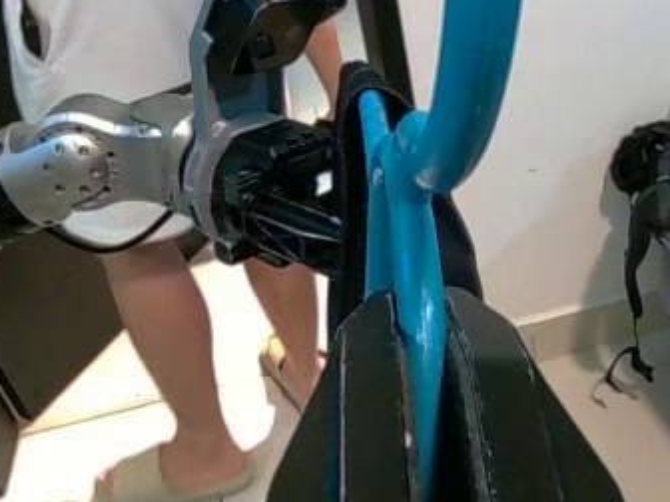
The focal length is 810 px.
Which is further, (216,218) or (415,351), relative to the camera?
(216,218)

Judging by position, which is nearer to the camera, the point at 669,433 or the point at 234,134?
the point at 234,134

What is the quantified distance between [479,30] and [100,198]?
0.356 m

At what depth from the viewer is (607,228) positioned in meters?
1.248

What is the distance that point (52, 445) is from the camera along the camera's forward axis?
57.28 inches

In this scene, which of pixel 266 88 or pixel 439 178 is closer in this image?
pixel 439 178

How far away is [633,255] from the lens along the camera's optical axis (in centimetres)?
108.5

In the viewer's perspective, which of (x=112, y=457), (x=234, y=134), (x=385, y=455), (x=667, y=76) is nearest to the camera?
(x=385, y=455)

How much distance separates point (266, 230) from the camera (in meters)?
0.333

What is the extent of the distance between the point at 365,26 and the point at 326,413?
987 mm

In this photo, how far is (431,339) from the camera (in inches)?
3.37

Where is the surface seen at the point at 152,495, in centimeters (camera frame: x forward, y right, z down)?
(130.8, -28.8, 38.4)

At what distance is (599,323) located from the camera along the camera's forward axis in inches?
52.84

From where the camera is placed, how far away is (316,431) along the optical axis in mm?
78

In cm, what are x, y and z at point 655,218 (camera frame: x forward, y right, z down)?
(104.0, 41.4, -4.3)

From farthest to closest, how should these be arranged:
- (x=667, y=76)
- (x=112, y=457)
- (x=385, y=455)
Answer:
1. (x=112, y=457)
2. (x=667, y=76)
3. (x=385, y=455)

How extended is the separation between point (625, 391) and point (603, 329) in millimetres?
110

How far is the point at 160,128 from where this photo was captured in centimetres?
37.8

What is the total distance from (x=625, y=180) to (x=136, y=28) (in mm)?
707

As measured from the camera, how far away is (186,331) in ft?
3.812

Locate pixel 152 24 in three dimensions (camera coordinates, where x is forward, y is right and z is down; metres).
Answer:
(0.891, -0.202, -0.251)

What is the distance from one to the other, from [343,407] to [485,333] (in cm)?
1.9

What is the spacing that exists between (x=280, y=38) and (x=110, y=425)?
1.262m
